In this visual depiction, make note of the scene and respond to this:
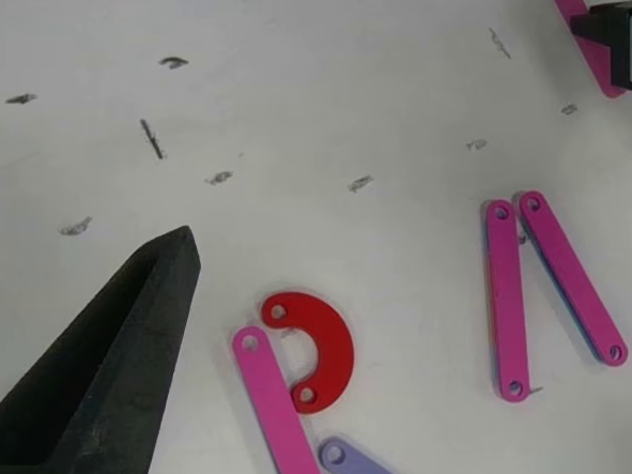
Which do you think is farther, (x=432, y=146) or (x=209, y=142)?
(x=432, y=146)

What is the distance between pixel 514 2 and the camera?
499 millimetres

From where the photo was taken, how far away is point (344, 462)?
0.383 metres

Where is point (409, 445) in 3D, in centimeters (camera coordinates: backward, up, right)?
(-40.0, -12.4, 5.6)

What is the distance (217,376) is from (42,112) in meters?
0.176

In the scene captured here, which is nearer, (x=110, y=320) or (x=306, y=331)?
(x=110, y=320)

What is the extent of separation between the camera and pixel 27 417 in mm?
85

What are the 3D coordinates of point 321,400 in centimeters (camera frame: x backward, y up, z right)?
(-39.2, -9.3, 0.4)

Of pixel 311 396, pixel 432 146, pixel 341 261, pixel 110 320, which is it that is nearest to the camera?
pixel 110 320

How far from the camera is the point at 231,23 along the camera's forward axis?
44.8 centimetres

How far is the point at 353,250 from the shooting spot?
42.5 centimetres

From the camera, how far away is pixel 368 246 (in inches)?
16.83

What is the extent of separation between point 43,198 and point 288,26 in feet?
0.598

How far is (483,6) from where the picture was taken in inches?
19.38

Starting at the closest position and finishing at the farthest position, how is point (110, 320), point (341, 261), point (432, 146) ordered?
point (110, 320) → point (341, 261) → point (432, 146)

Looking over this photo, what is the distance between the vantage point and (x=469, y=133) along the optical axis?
46.3 cm

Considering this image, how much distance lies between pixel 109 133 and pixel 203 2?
104 millimetres

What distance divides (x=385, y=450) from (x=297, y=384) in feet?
0.215

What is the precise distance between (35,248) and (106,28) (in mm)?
137

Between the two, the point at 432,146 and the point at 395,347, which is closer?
the point at 395,347

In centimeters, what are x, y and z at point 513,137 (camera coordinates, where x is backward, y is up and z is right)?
(-46.9, 6.9, 13.8)

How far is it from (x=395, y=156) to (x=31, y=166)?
0.210 m

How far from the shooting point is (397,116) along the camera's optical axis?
0.455 m
